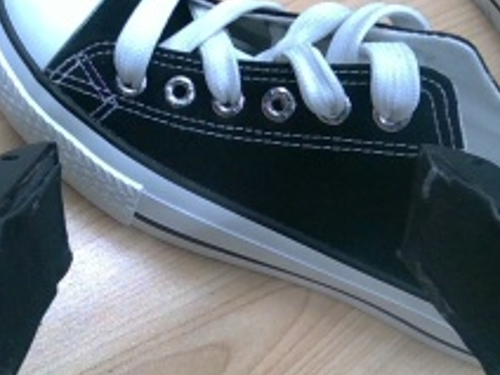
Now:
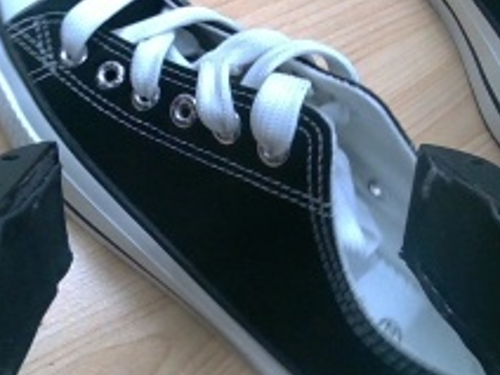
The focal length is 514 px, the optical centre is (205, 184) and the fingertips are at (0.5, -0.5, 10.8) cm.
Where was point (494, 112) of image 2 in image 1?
out of view
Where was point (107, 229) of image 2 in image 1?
[194, 230]
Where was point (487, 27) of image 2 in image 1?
out of view
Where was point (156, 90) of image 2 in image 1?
[240, 94]
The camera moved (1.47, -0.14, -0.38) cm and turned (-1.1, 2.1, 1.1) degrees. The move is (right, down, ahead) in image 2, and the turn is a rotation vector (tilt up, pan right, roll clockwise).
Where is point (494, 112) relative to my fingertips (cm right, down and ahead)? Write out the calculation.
Match in image 1: out of view, so can't triangulate
Depth ≈ 26.1 cm
Right of the camera = (x − centre x) × depth ÷ focal length = (494 − 205) × 26.1 ÷ 514 = 14.7 cm
Down from the camera = (y − centre y) × depth ÷ focal length = (112 − 184) × 26.1 ÷ 514 = -3.7 cm
Offset = (right, down, depth) − fingertips = (14.7, -3.7, 26.1) − (0.5, -0.5, 10.8) = (14.2, -3.2, 15.3) cm
Is that point where the fingertips would close? no
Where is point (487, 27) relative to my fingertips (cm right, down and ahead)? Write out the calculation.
Match in image 1: out of view, so can't triangulate
Depth ≈ 26.4 cm
Right of the camera ≈ 14.6 cm
Down from the camera ≈ -8.2 cm
Offset = (right, down, depth) − fingertips = (14.6, -8.2, 26.4) − (0.5, -0.5, 10.8) = (14.1, -7.7, 15.6) cm
Is that point where the fingertips would close? no
